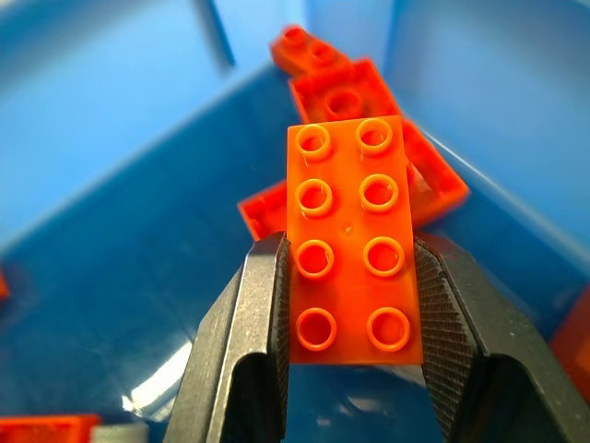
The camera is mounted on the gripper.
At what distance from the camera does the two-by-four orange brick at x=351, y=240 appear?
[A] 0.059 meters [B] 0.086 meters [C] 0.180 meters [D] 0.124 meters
[B]
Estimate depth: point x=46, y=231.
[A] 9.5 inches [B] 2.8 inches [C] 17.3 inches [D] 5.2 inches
[D]
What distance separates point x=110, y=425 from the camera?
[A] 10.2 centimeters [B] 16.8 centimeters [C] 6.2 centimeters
[A]
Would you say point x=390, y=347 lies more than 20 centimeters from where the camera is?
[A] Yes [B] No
[B]
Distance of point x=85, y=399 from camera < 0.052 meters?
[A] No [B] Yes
[A]
